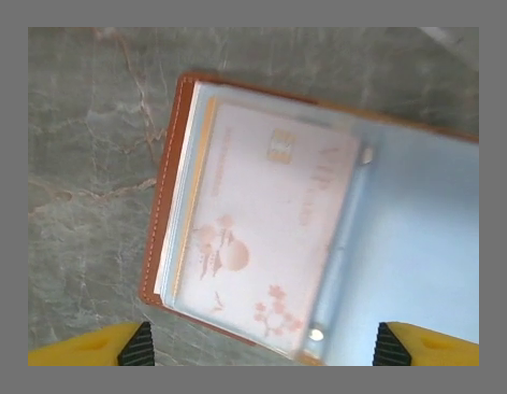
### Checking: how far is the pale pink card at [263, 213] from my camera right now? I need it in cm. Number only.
16.0

